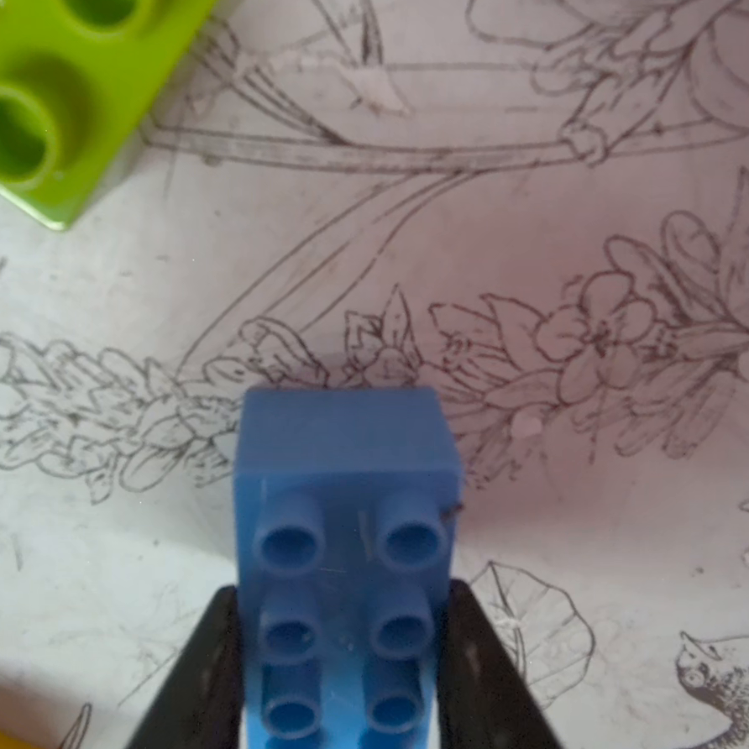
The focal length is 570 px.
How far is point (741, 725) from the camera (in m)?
0.14
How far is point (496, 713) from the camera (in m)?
0.07
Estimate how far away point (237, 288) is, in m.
0.09
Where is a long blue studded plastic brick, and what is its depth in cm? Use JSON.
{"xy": [345, 457], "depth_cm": 7.9}
